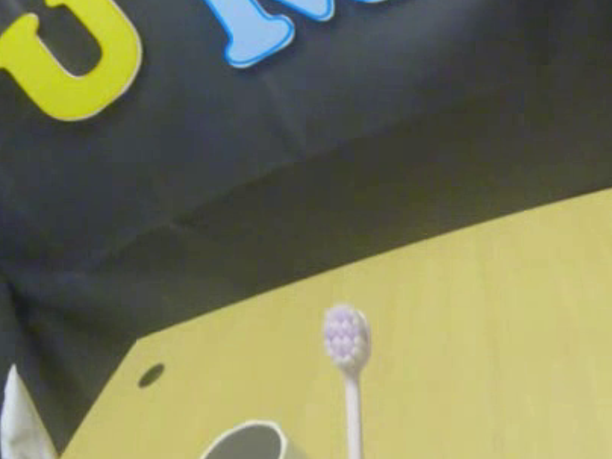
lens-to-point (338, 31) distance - 595 mm
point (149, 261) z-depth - 907 mm
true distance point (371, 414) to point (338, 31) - 525 mm
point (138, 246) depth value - 896 mm
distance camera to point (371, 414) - 414 mm
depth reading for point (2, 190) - 934 mm
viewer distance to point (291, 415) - 471 mm
